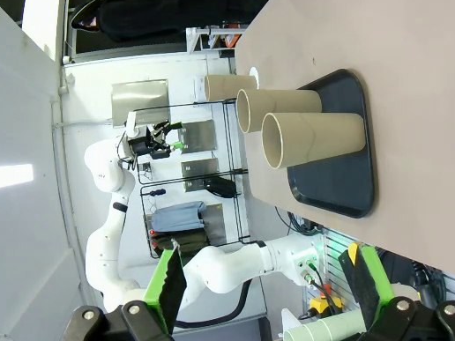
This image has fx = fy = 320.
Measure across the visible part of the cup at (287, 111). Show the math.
Actual span ≈ 16.8 cm
Opposite edges: (237, 111), (320, 111)
Span in the image = 320 − 237 = 83 px
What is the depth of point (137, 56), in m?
4.063
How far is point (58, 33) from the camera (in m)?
3.484
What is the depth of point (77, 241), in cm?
372.4
